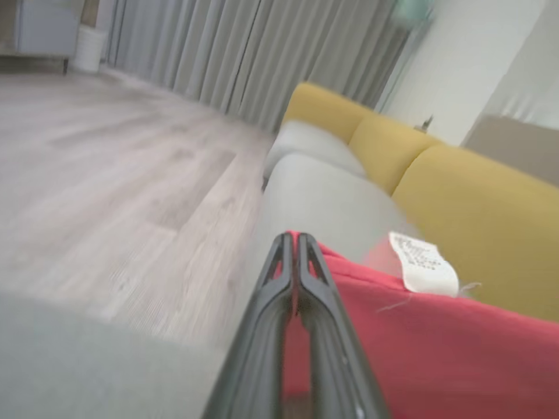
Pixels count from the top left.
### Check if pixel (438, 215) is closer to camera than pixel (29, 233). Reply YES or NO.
NO

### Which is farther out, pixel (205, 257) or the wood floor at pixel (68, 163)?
The farther one is the wood floor at pixel (68, 163).

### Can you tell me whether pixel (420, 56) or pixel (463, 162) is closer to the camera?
Pixel (463, 162) is nearer.

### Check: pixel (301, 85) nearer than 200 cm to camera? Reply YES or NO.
NO

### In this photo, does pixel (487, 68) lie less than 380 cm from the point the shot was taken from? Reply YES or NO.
YES

